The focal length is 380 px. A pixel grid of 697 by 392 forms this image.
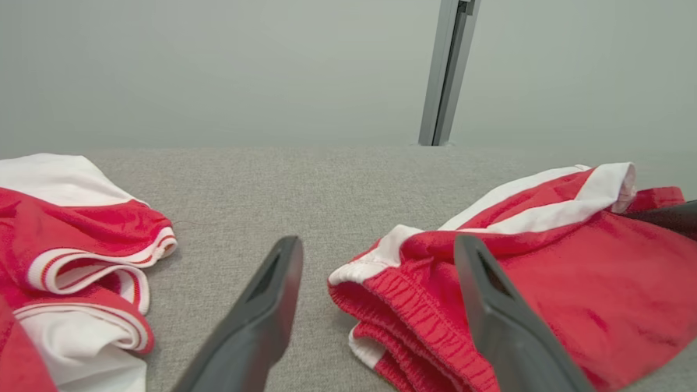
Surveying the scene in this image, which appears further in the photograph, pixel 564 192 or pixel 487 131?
pixel 487 131

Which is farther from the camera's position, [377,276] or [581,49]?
[581,49]

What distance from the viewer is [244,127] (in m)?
0.651

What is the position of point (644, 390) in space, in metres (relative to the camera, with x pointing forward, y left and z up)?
(0.173, -0.144, -0.095)

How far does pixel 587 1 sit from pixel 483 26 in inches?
7.30

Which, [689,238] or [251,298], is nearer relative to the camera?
[251,298]

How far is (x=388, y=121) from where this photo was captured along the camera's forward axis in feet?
2.241

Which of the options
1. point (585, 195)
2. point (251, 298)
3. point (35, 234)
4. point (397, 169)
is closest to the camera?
point (251, 298)

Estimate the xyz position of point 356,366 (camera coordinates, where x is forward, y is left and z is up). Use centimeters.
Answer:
(18.1, -0.4, -7.9)

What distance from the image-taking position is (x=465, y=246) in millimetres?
94

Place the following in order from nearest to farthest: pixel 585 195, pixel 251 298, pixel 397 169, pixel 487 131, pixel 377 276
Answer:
pixel 251 298 → pixel 377 276 → pixel 585 195 → pixel 397 169 → pixel 487 131

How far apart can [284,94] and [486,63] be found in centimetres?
35.1

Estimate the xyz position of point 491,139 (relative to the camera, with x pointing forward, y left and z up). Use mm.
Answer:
(750, -285, 113)

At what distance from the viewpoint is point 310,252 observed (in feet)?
0.798

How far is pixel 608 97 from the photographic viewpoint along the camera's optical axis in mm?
716

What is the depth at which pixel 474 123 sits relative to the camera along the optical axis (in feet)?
2.376

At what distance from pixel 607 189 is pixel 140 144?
646mm

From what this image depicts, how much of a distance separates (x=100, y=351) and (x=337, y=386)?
0.096 metres

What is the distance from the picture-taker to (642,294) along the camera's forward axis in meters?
0.188

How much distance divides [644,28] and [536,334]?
82.7 centimetres

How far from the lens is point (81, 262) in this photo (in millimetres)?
192

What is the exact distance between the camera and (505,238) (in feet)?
0.736

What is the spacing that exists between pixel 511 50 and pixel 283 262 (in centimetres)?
68.5
